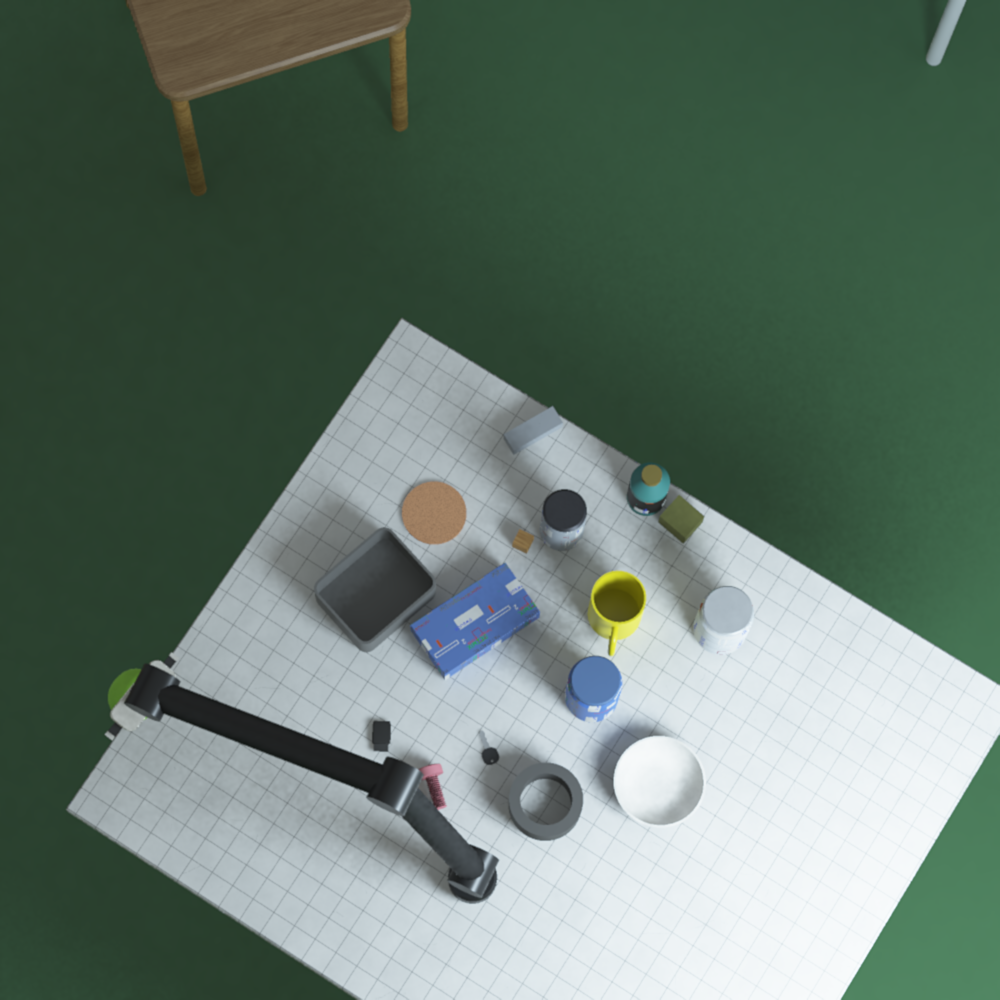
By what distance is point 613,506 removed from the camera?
4424 millimetres

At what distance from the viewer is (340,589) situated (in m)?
4.378

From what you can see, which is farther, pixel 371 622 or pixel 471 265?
pixel 471 265

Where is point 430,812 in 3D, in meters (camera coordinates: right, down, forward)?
(-0.092, 0.415, 3.873)

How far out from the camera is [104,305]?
16.896ft

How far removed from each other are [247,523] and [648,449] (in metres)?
0.710

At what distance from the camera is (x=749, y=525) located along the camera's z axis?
16.634 feet

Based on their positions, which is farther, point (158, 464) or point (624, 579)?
point (158, 464)

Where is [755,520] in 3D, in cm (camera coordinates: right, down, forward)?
(44.4, 3.6, 507.3)

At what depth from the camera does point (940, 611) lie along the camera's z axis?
503.7cm

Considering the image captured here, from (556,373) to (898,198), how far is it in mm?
700

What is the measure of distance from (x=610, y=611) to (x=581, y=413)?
0.806 m

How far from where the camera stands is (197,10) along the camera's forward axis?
4802 millimetres

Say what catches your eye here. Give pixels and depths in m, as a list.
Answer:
- bowl (659, 781): 4.311 m
- can (563, 519): 4.290 m

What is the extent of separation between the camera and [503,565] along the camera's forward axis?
435.5cm

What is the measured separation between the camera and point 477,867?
4122 millimetres

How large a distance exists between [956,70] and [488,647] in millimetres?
1630

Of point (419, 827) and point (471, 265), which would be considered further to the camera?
point (471, 265)
